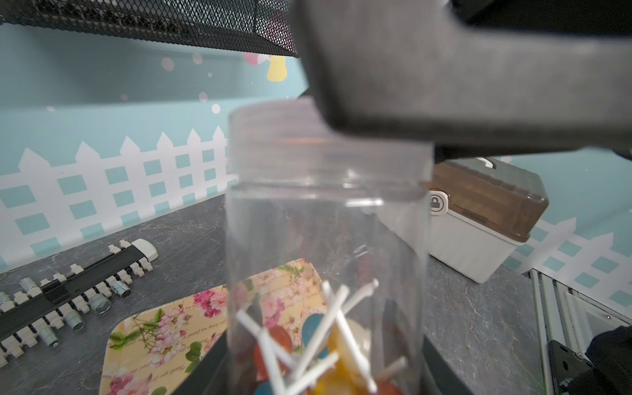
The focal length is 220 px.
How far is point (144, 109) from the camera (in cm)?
42.4
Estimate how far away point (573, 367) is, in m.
0.358
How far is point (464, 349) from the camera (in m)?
0.365
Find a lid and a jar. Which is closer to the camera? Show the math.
Lid: pixel (497, 194), depth ~ 41.7 cm
Jar: pixel (308, 235), depth ~ 5.3 cm
Comparison: 5.3 < 41.7
Closer to the camera: jar
